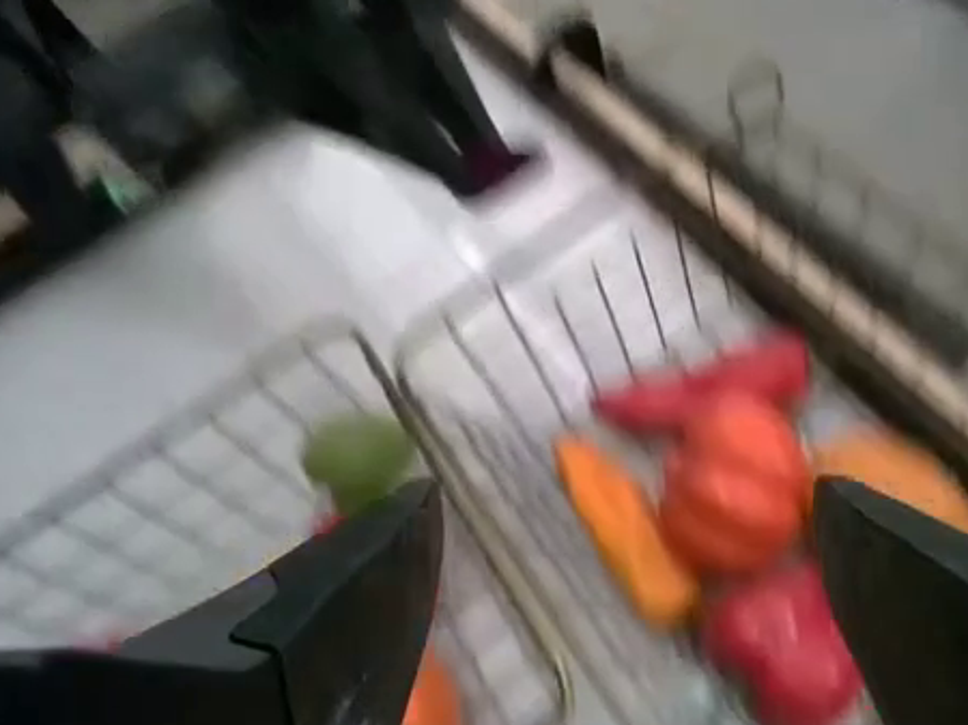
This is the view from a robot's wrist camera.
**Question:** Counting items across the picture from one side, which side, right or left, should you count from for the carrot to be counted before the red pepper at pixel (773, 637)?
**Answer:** left

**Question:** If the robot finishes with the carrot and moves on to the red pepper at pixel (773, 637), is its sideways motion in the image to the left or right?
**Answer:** right

